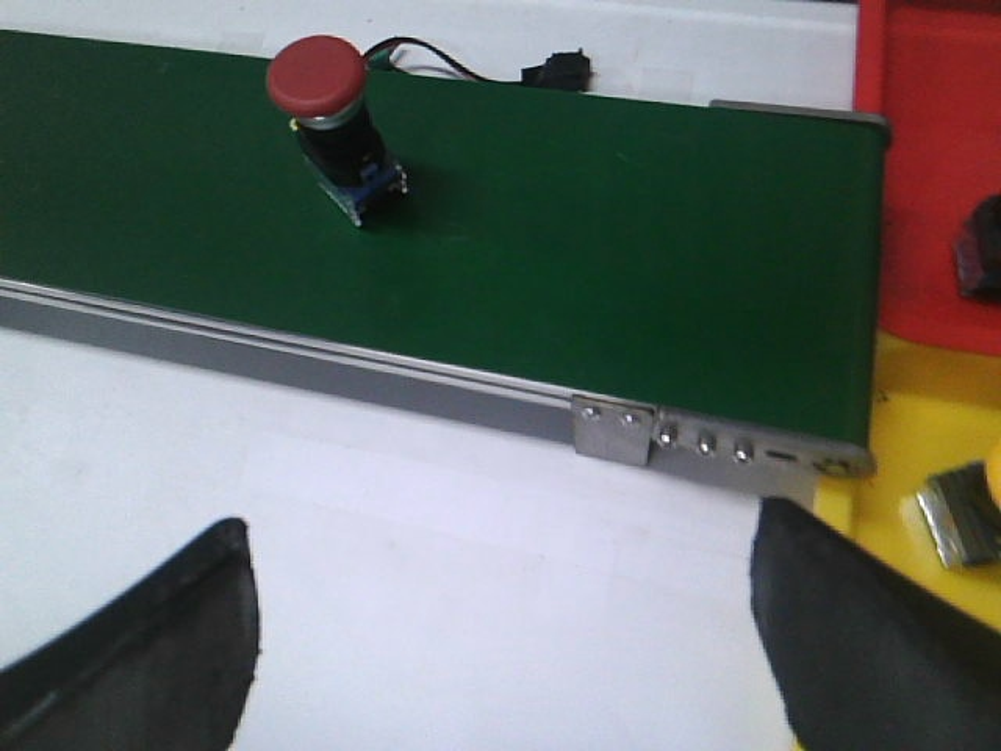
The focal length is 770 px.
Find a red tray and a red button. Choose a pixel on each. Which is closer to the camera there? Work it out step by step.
Red tray: pixel (929, 55), depth ≈ 43.8 cm
Red button: pixel (318, 74), depth ≈ 27.3 cm
Depths: 27.3 < 43.8
Closer to the camera: red button
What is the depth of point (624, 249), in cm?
32.6
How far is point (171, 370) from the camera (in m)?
0.410
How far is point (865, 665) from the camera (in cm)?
8.3
